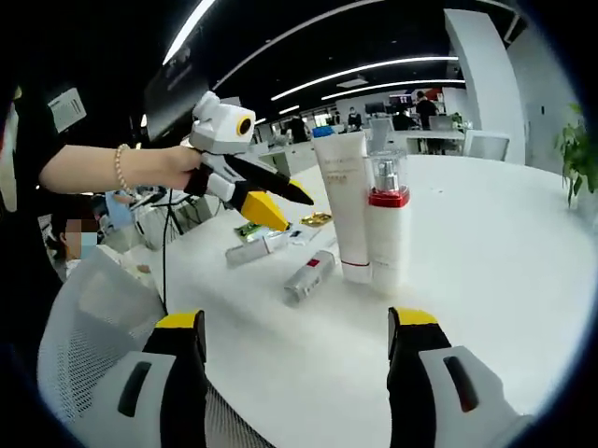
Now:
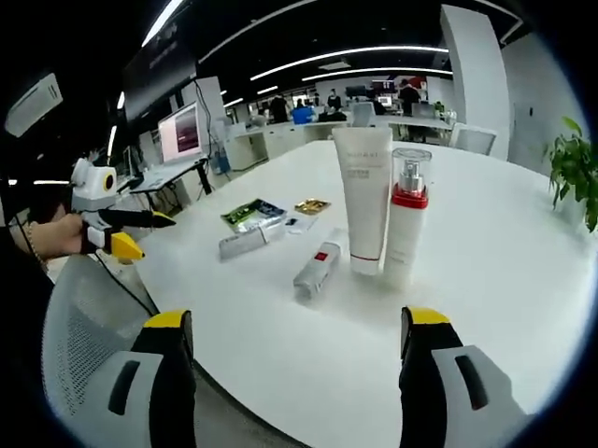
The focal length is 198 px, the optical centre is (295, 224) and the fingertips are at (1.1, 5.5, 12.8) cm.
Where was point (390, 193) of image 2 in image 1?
[367, 195]
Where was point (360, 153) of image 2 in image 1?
[337, 159]
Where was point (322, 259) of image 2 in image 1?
[313, 265]
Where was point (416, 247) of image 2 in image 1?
[399, 250]
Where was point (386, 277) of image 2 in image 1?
[374, 282]
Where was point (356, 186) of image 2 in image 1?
[336, 191]
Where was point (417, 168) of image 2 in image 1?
[391, 167]
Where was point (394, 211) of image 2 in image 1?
[371, 212]
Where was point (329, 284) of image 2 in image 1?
[321, 290]
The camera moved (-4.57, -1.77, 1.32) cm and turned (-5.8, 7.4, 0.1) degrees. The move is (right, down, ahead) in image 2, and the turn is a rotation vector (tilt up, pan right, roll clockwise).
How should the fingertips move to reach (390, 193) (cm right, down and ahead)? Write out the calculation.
Same point in image 1: (367, 195)
Lens distortion: too large to triangulate
Depth ≈ 18.4 cm
Right of the camera ≈ 9.6 cm
Down from the camera ≈ -3.2 cm
From the fingertips = (right, down, depth) - fingertips = (9.6, -3.2, 18.4) - (1.1, 5.5, 12.8) = (8.5, -8.7, 5.6) cm
Between the fingers? no
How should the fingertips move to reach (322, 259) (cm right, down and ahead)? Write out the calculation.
Same point in image 1: (313, 265)
Lens distortion: small
Without the rotation = (313, 265) rotated by (5.8, -7.4, -0.1) degrees = (287, 244)
Parallax in x = 287 - 322 = -35 px
Pixels from centre = 287 - 295 = -8 px
Depth = (focal length × move right - pixels from centre × move ahead) / parallax = (198 × (-4.57) - (-8) × 1.32) / (-35) = (-904.86 - (-10.56)) / (-35) = -894.3 / (-35) = 25.6 cm
Right of the camera = (x - centre x) × depth / focal length = (322 - 295) × 25.6 / 198 = 3.5 cm
Down from the camera = (y - centre y) × depth / focal length = (259 - 224) × 25.6 / 198 = 4.5 cm
From the fingertips = (right, down, depth) - fingertips = (3.5, 4.5, 25.6) - (1.1, 5.5, 12.8) = (2.4, -1.0, 12.8) cm
Between the fingers? no
